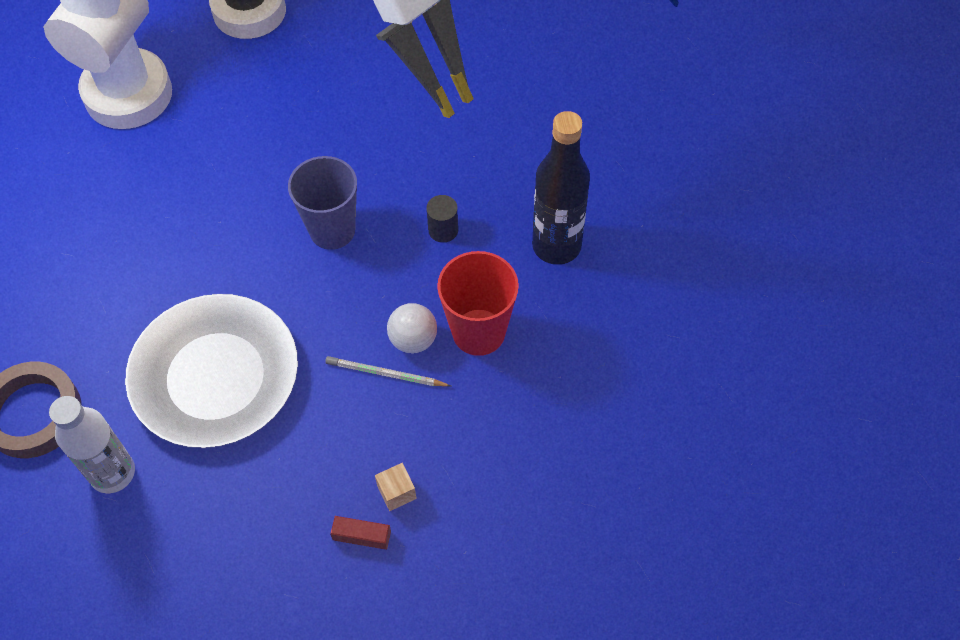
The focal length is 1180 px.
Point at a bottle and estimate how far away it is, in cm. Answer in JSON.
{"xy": [561, 194], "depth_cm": 128.1}
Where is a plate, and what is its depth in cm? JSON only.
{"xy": [211, 370], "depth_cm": 133.6}
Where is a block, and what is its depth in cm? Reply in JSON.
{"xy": [395, 486], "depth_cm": 123.6}
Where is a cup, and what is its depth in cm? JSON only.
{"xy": [478, 297], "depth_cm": 135.2}
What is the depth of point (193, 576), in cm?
122.4
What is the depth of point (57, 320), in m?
1.374
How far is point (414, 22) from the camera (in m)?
1.594
